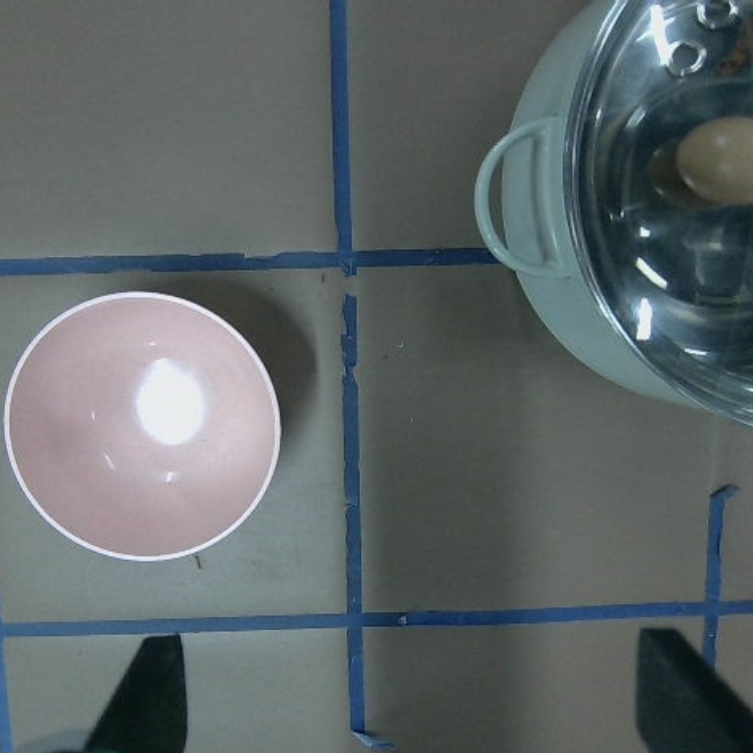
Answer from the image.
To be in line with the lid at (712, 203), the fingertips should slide 15.3 centimetres right.
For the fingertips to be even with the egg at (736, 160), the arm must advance 15.6 centimetres.
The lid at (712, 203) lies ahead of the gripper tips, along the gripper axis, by 18.8 centimetres.
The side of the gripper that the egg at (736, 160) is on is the right.
